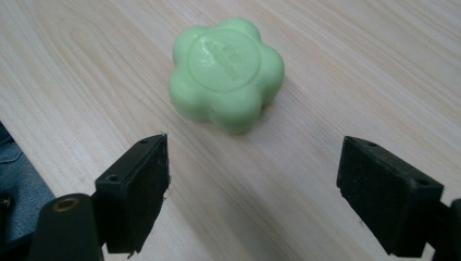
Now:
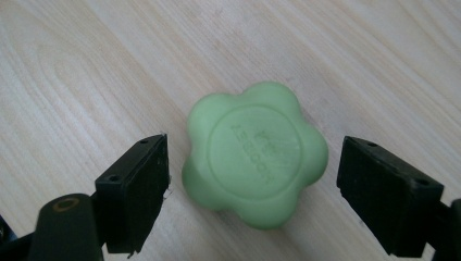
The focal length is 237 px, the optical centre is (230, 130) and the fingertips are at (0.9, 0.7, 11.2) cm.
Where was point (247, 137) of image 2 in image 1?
[217, 50]
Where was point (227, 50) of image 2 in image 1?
[208, 17]
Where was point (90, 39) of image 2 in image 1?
[100, 13]
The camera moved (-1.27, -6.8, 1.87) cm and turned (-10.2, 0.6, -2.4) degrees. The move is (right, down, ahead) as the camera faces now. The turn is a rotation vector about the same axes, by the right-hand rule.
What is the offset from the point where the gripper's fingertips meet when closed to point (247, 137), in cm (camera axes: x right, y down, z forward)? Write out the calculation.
Match in image 1: (217, 50)
Lens distortion: small
Corrected for the turn = (217, 50) rotated by (10.2, -0.6, 2.4) degrees = (218, -1)
Parallax in y = -1 - 137 = -138 px
Pixels from centre = -1 - 130 = -131 px
Depth = (focal length · move down - pixels from centre · move ahead) / parallax = (237 · (-6.8) - (-131) · 1.87) / (-138) = (-1611.6 - (-244.97)) / (-138) = -1366.63 / (-138) = 9.9 cm
Right of the camera = (x - centre x) · depth / focal length = (247 - 230) · 9.9 / 237 = 0.7 cm
Down from the camera = (y - centre y) · depth / focal length = (137 - 130) · 9.9 / 237 = 0.3 cm
Offset = (right, down, depth) - fingertips = (0.7, 0.3, 9.9) - (0.9, 0.7, 11.2) = (-0.2, -0.4, -1.3) cm
Between the fingers? yes
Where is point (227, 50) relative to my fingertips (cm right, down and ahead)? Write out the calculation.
Match in image 1: (208, 17)
Lens distortion: small
Corrected for the turn = (208, 17) rotated by (10.2, -0.6, 2.4) degrees = (209, -41)
Parallax in y = -41 - 50 = -91 px
Pixels from centre = -41 - 130 = -171 px
Depth = (focal length · move down - pixels from centre · move ahead) / parallax = (237 · (-6.8) - (-171) · 1.87) / (-91) = (-1611.6 - (-319.77)) / (-91) = -1291.83 / (-91) = 14.2 cm
Right of the camera = (x - centre x) · depth / focal length = (227 - 230) · 14.2 / 237 = -0.2 cm
Down from the camera = (y - centre y) · depth / focal length = (50 - 130) · 14.2 / 237 = -4.8 cm
Offset = (right, down, depth) - fingertips = (-0.2, -4.8, 14.2) - (0.9, 0.7, 11.2) = (-1.1, -5.5, 3.0) cm
Between the fingers? no
